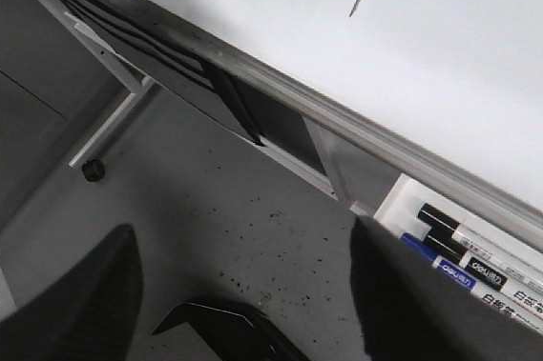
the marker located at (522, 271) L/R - Right
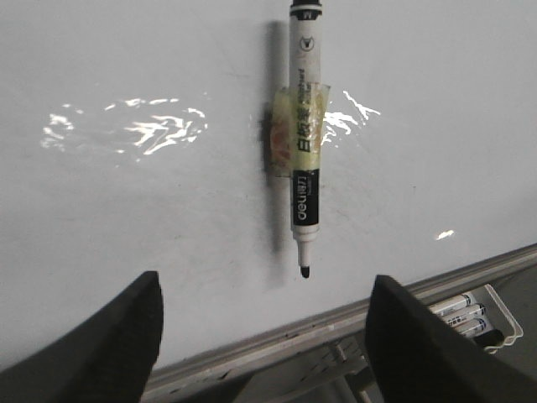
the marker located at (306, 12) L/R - Right
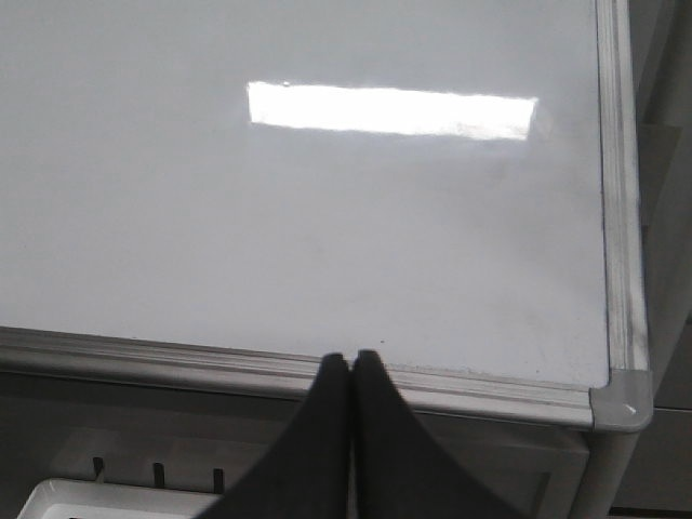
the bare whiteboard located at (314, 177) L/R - Left
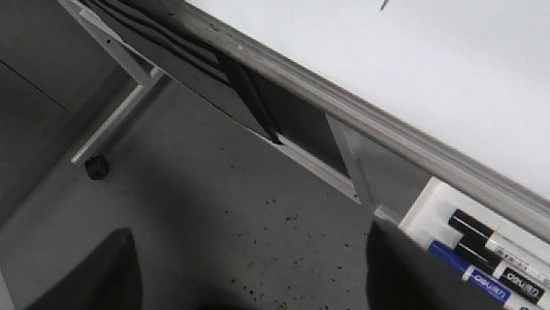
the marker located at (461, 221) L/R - Right
